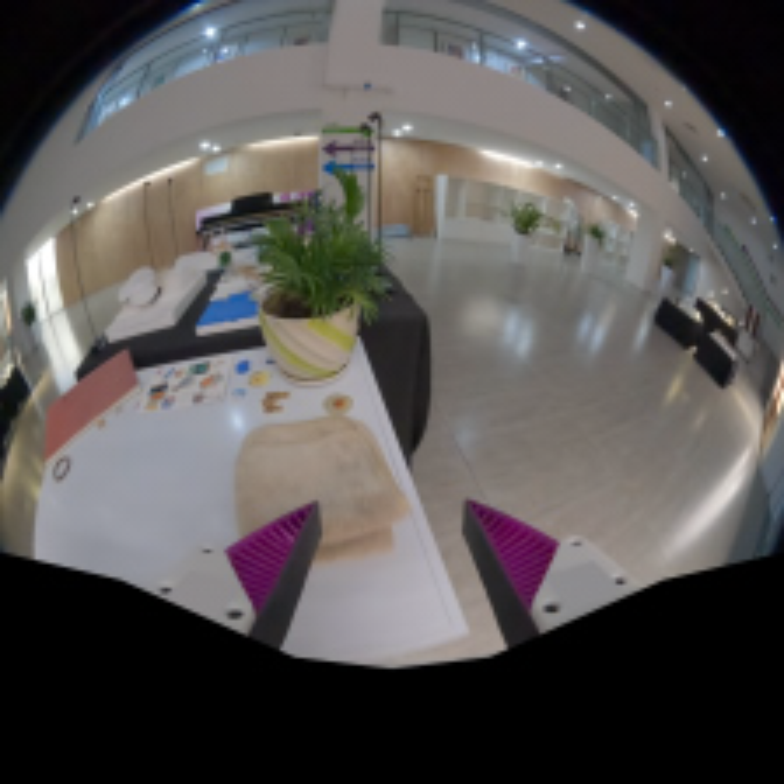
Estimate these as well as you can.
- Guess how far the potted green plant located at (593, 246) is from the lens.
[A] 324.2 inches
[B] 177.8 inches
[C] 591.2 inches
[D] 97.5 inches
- [B]
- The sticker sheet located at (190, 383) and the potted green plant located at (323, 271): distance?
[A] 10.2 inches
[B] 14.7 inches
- [B]
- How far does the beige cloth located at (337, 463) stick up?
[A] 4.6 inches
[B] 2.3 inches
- [B]
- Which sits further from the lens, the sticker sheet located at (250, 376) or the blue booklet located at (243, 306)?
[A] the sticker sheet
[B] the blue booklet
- [B]
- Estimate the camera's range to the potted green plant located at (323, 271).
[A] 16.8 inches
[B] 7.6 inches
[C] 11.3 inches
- [A]
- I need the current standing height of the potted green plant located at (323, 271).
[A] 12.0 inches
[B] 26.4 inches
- [A]
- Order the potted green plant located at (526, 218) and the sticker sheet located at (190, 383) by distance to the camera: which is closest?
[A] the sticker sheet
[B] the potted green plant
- [A]
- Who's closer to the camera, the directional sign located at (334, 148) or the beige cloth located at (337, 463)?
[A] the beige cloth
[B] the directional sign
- [A]
